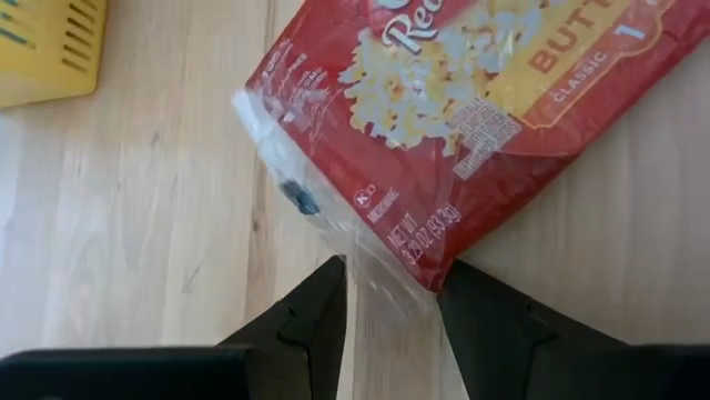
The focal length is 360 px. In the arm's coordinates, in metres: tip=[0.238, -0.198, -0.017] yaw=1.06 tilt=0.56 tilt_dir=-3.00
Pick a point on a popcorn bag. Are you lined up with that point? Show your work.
Popcorn bag: pixel (423, 105)
Going straight down, the gripper lands at: (392, 266)
Offset right in the picture ~ 0.013 m
Offset up in the picture ~ 0.044 m
Picture right, in the arm's axes = (cos(yaw), sin(yaw)) = (cos(1.06), sin(1.06)) = (0.489, 0.872)
Picture up, in the arm's axes = (-sin(yaw), cos(yaw)) = (-0.872, 0.489)
Move = offset right * picture right + offset up * picture up = 0.013 * (0.489, 0.872) + 0.044 * (-0.872, 0.489) = (-0.032, 0.033) m
Target = tip + move = (0.238, -0.198) + (-0.032, 0.033) = (0.206, -0.165) m
Length of the move = sqrt((-0.032)**2 + 0.033**2) = 0.046 m
Lined up (within 0.02 m)? 0.046 >= 0.02, so no
